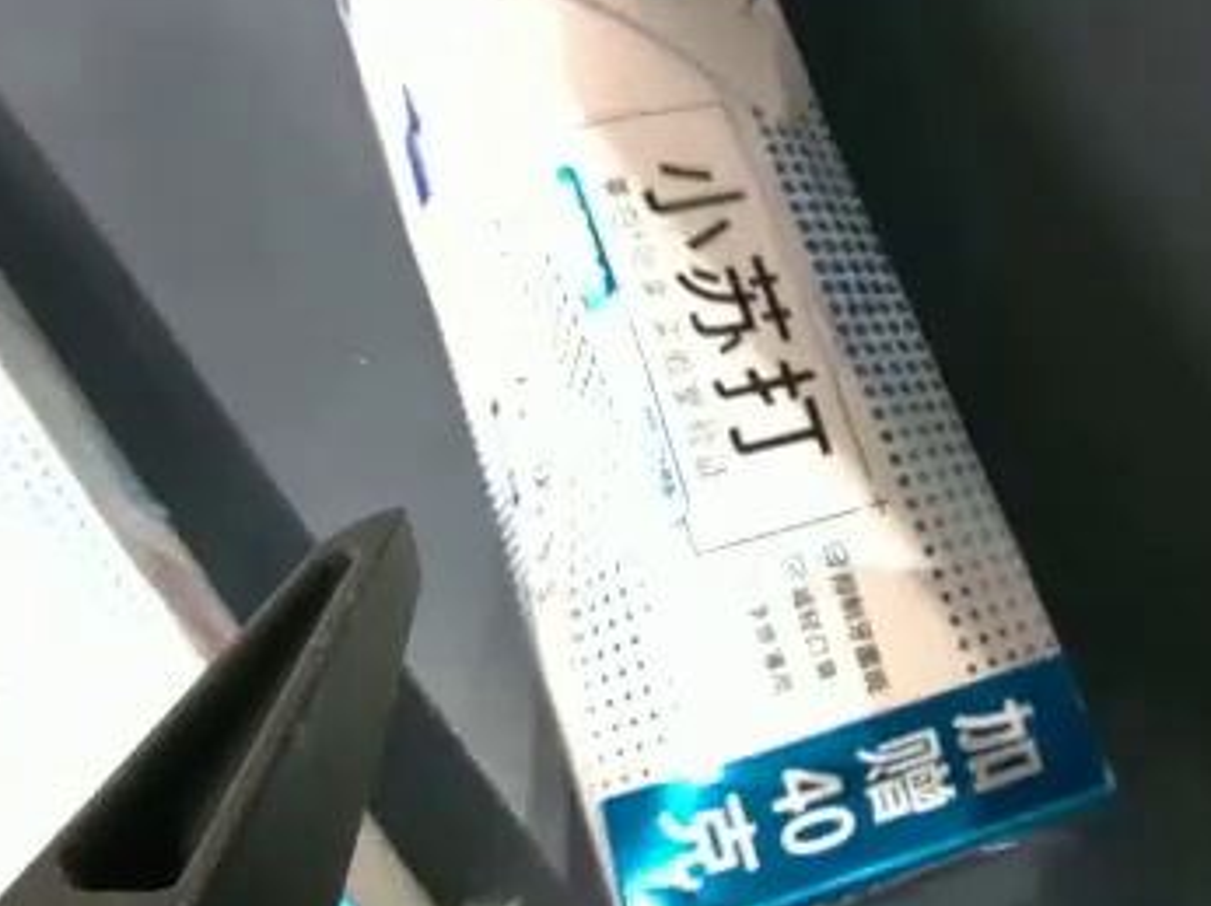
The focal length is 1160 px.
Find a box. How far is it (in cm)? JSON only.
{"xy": [827, 729], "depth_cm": 11.6}
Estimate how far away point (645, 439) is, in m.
0.124
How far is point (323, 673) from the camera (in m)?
0.103
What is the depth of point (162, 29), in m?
0.199
